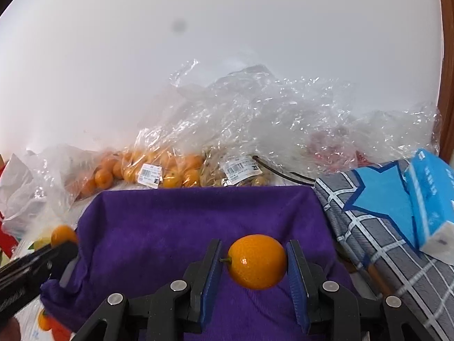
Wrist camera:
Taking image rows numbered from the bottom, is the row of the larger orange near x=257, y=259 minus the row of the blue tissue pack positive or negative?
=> Negative.
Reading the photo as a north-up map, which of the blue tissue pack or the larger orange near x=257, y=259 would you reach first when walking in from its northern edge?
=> The blue tissue pack.
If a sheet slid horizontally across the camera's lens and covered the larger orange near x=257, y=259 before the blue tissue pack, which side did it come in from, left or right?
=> Left.
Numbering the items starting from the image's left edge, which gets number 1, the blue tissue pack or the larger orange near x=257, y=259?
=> The larger orange.
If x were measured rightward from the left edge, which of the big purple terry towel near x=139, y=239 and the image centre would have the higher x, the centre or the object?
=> The centre.
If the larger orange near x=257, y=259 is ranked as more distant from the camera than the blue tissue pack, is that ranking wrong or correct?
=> Wrong.
